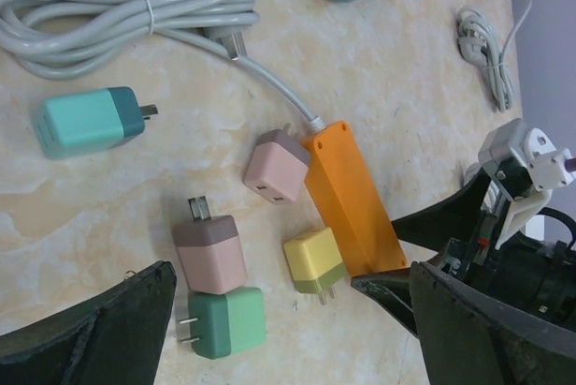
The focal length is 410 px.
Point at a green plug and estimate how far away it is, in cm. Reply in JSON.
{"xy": [227, 317], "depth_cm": 26.2}
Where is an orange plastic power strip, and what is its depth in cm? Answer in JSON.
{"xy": [340, 185], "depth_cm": 34.1}
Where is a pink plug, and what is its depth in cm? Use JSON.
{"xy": [277, 170], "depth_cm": 30.2}
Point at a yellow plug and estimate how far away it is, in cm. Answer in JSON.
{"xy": [312, 256], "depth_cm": 31.8}
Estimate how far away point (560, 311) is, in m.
0.271
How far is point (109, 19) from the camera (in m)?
0.226
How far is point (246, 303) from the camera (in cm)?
27.3
